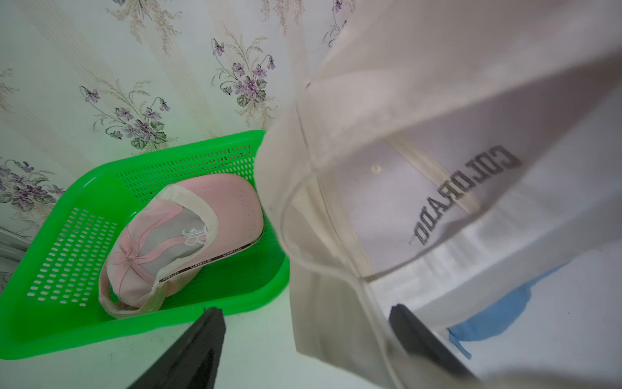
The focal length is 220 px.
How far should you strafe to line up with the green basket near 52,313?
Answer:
34.2 cm left
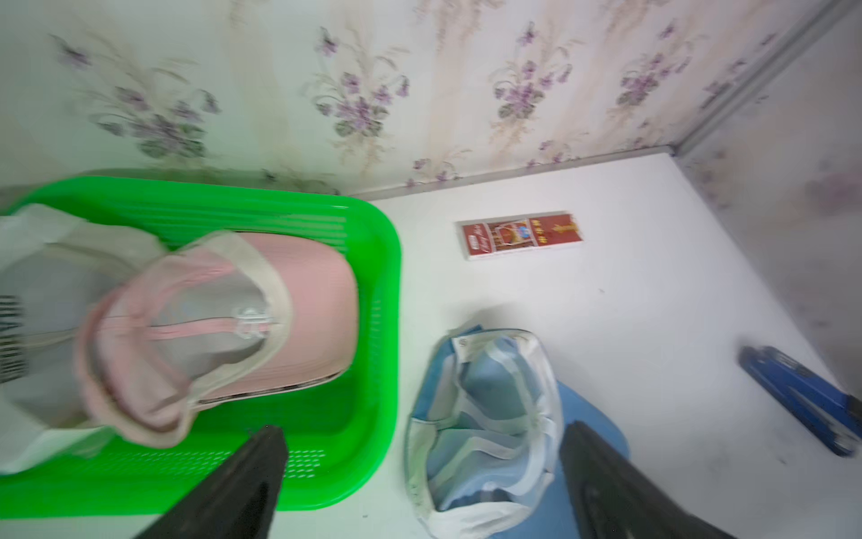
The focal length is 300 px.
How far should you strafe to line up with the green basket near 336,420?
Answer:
9.6 cm left
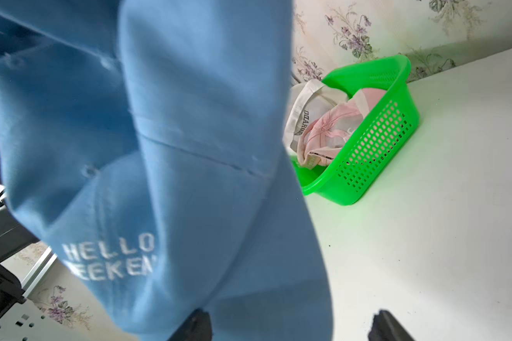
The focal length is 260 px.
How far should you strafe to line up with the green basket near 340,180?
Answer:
8.4 cm right
